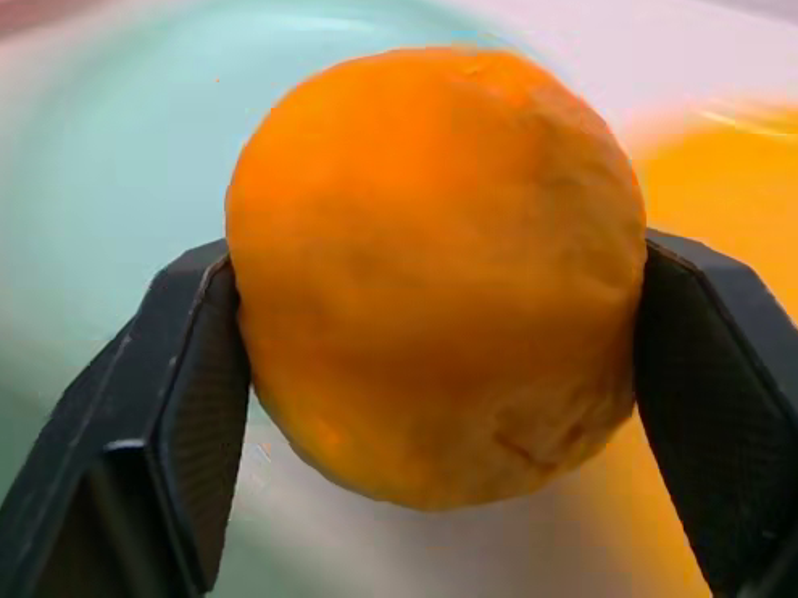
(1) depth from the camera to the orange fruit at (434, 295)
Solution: I'd say 71 mm.
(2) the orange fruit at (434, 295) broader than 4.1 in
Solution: No.
